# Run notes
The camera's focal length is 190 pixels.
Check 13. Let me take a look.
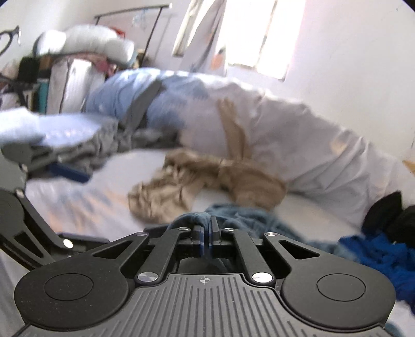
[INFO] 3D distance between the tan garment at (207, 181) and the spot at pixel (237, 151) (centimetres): 18.3
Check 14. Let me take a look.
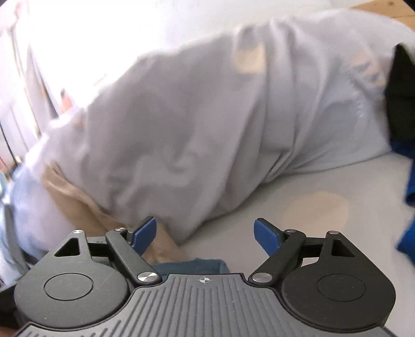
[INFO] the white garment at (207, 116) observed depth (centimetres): 24.9
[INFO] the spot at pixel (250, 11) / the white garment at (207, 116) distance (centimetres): 78.3
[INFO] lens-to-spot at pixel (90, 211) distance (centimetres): 23.8
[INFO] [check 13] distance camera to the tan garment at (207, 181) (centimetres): 46.4
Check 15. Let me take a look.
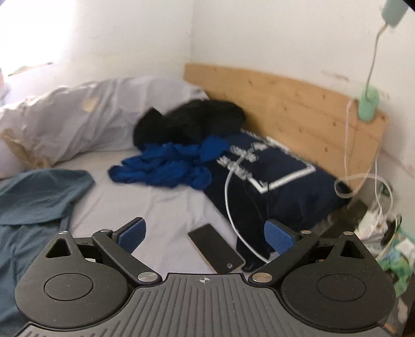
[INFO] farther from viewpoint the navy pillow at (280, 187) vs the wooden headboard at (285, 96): wooden headboard
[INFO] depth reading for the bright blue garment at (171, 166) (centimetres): 67.5
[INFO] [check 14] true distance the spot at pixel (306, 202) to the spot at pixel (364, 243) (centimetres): 9.8
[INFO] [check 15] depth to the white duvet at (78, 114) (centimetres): 71.8
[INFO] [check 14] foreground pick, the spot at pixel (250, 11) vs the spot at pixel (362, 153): spot at pixel (362, 153)
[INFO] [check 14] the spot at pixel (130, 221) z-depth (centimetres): 24.1
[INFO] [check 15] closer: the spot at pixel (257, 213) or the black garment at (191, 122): spot at pixel (257, 213)
